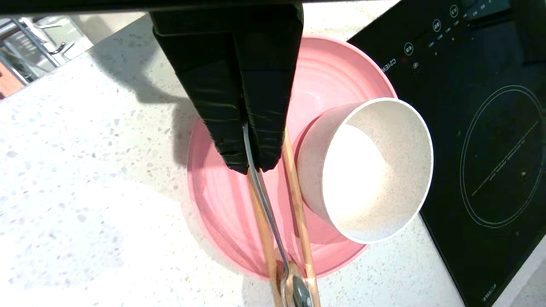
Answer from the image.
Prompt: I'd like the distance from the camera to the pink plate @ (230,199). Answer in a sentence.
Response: The pink plate @ (230,199) has a depth from the camera of 22.0cm.

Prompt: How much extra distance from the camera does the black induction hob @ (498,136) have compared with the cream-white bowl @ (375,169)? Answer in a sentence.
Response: The distance from the camera to the black induction hob @ (498,136) minus the distance to the cream-white bowl @ (375,169) comes out to 8.2cm.

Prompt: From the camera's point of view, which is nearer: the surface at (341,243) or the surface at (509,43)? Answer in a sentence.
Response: Between the surface at (509,43) and the surface at (341,243), the nearer to the camera turns out to be the surface at (341,243).

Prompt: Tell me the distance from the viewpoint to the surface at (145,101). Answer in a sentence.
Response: The z-distance from the camera to the surface at (145,101) is 18.5cm.

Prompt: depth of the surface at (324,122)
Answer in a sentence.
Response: From where the picture was taken, the surface at (324,122) is about 21.8cm away.

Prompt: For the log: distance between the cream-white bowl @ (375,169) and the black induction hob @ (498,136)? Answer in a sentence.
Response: The distance from the cream-white bowl @ (375,169) to the black induction hob @ (498,136) is 21.0cm.

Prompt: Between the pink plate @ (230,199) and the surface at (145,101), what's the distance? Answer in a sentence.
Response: The estimated distance from the surface at (145,101) to the pink plate @ (230,199) is 9.5cm.

